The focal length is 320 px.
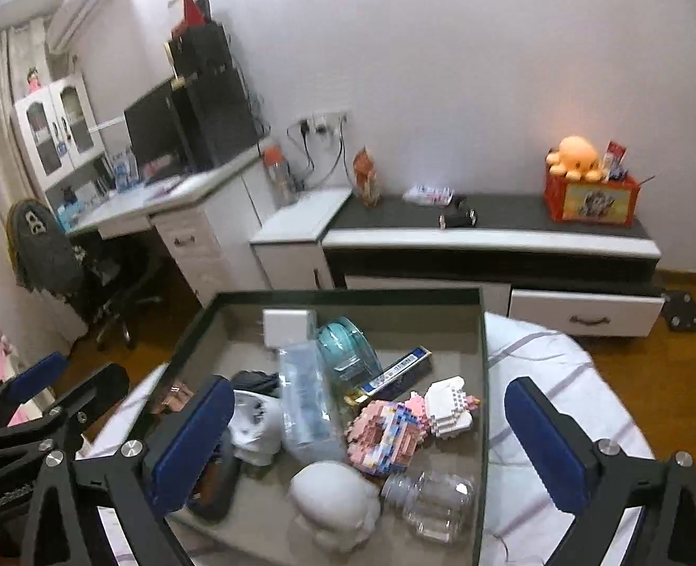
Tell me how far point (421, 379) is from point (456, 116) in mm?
1079

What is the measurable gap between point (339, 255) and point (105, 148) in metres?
2.007

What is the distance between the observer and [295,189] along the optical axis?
4.636 ft

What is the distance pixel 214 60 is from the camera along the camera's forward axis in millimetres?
956

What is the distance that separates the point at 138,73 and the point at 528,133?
1980 millimetres

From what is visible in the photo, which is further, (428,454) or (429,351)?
(429,351)

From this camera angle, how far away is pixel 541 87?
0.830m

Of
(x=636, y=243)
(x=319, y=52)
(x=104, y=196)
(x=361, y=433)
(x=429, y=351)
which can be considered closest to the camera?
(x=361, y=433)

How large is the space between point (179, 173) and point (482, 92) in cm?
126.8

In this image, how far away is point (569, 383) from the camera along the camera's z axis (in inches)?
8.34

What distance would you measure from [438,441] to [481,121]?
1.135 metres

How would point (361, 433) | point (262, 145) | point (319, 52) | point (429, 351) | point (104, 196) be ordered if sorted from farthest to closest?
1. point (104, 196)
2. point (262, 145)
3. point (319, 52)
4. point (429, 351)
5. point (361, 433)

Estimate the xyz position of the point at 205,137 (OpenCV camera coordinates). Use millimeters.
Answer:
(-528, -534, 1026)

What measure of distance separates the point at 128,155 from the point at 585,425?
93.00 inches

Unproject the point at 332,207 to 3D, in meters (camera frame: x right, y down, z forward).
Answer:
(-0.062, -0.296, 1.253)

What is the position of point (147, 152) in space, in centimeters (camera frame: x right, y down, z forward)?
(-106.1, -68.2, 137.2)

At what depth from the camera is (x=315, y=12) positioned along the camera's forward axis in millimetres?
901

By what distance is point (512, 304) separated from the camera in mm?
952

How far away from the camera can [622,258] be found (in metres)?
0.731

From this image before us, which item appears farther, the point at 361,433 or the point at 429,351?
the point at 429,351

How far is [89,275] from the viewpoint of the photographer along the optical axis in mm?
1346

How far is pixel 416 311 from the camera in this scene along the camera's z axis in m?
0.285

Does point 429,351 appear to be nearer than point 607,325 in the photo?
Yes
